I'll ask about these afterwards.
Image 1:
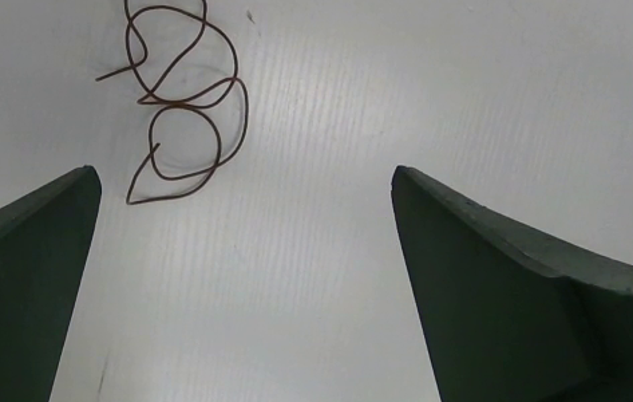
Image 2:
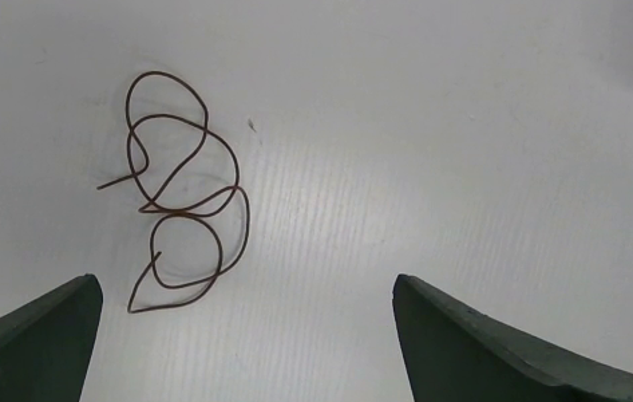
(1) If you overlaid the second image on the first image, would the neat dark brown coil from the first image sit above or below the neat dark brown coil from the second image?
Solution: above
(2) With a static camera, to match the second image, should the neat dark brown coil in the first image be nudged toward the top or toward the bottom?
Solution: toward the bottom
